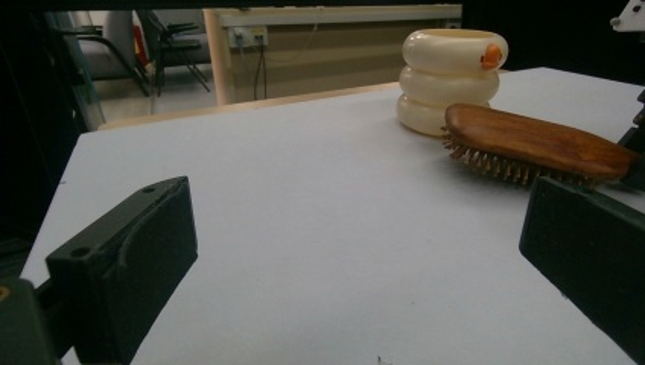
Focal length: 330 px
Please compare the surface at <399, 31> and the surface at <501, 250> and say which is nearer to the camera.
(A) the surface at <399, 31>
(B) the surface at <501, 250>

(B)

Tell me the distance from the viewpoint to the surface at <181, 304>.
(A) 16.9 cm
(B) 7.7 cm

(A)

Is the surface at <155, 193> or the surface at <69, 22> the nearer one?
(A) the surface at <155, 193>
(B) the surface at <69, 22>

(A)

I'd like the distance from the camera to the surface at <546, 31>.
(A) 116.8 cm
(B) 195.9 cm

(A)

Find out if the surface at <158, 323> is farther than 9 cm from the camera
(A) Yes
(B) No

(A)

Between the surface at <181, 304> and the surface at <546, 31>, what's the distance?
(A) 47.1 cm
(B) 82.8 cm
(C) 256.6 cm
(D) 145.8 cm

(D)

Measure the surface at <399, 31> to the surface at <69, 22>, straight line.
(A) 146.8 cm
(B) 237.1 cm

(A)

